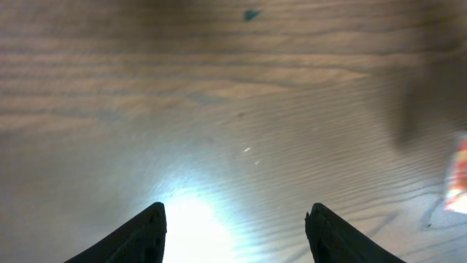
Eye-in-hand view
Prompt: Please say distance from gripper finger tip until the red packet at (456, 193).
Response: 389 millimetres

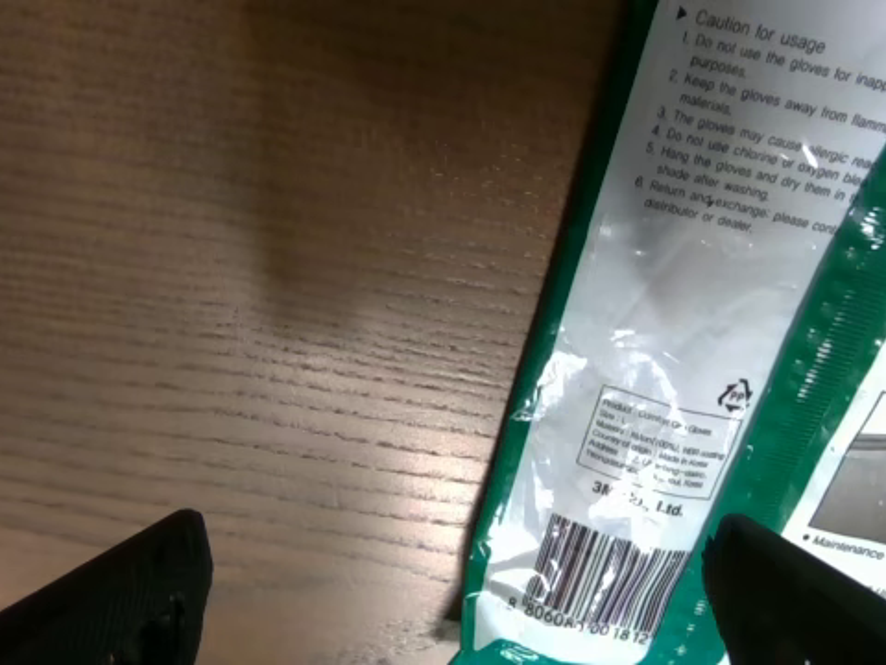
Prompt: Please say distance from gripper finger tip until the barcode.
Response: 75 millimetres

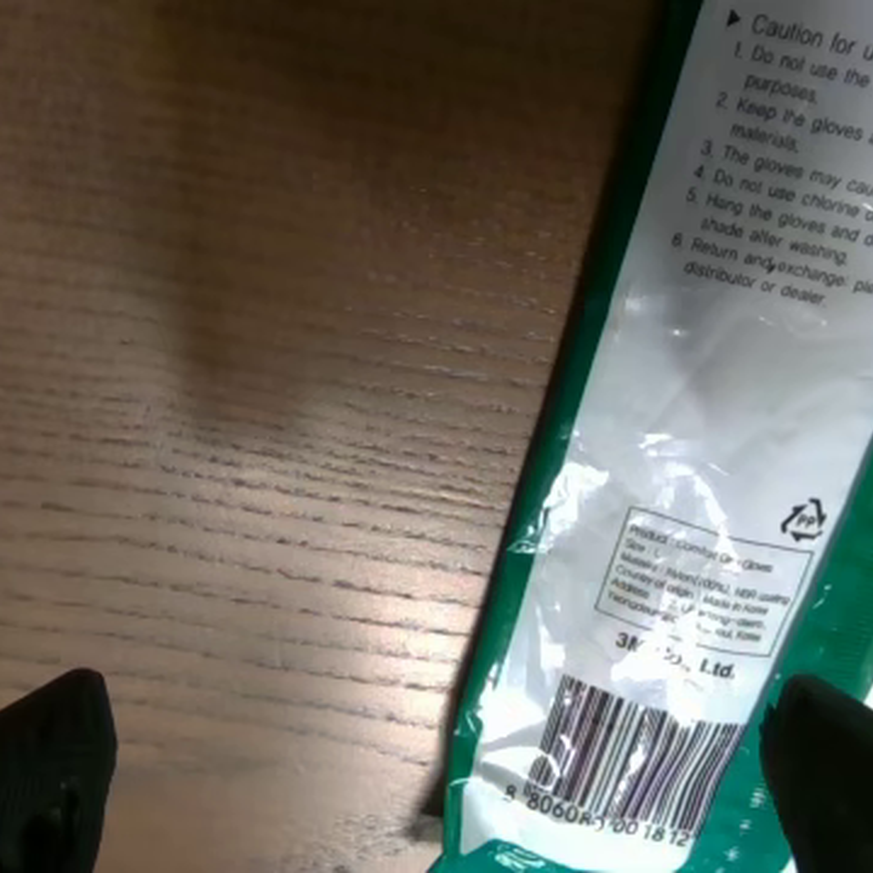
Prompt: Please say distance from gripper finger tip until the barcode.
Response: 75 millimetres

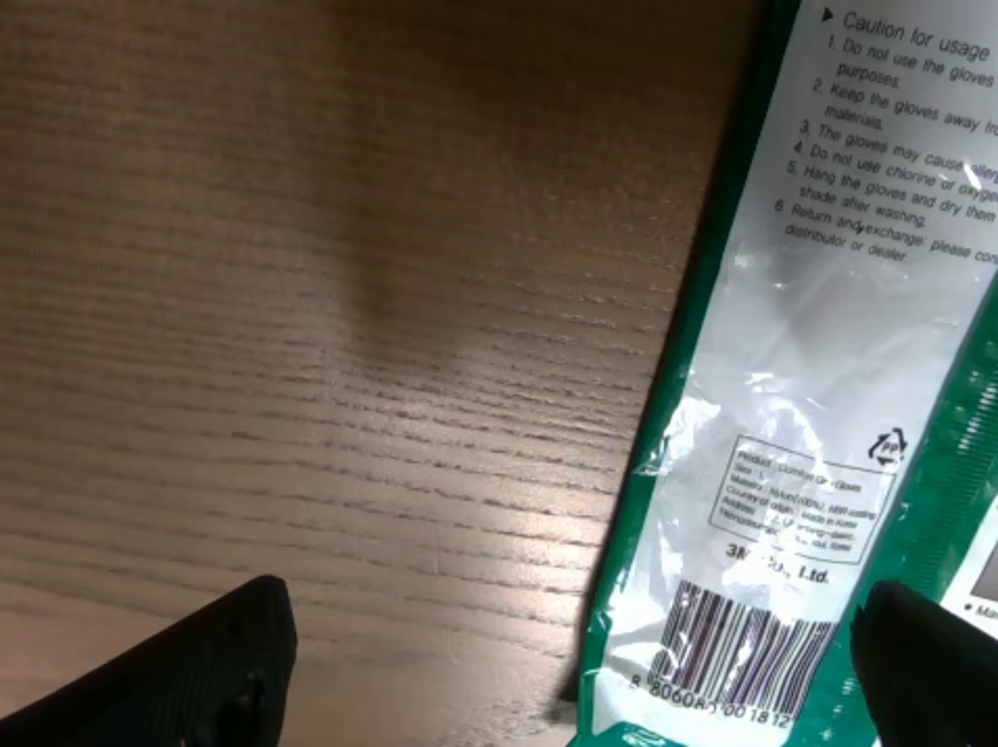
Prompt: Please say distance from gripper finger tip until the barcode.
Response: 75 millimetres

